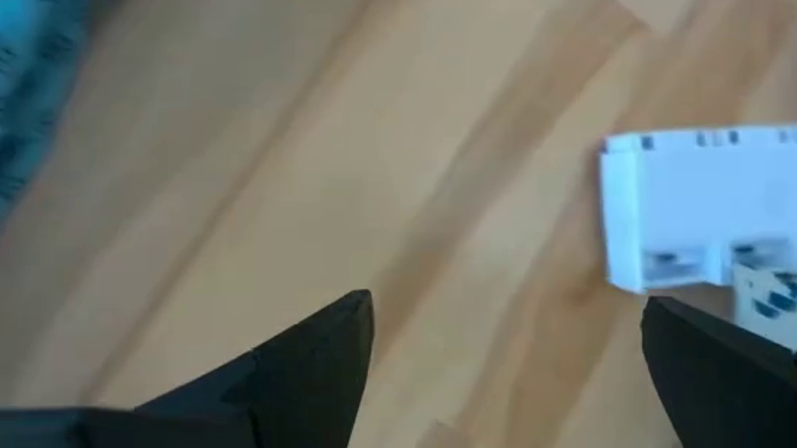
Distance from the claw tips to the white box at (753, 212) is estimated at 0.113 m.
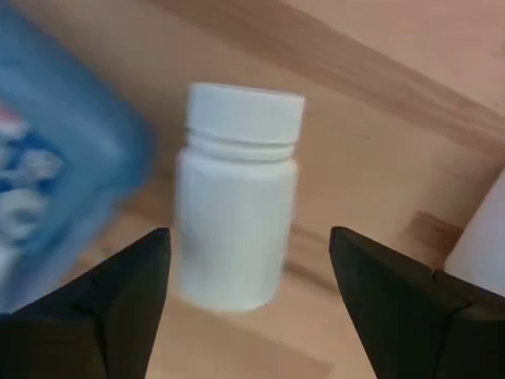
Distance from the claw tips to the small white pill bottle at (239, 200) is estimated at 0.018 m.
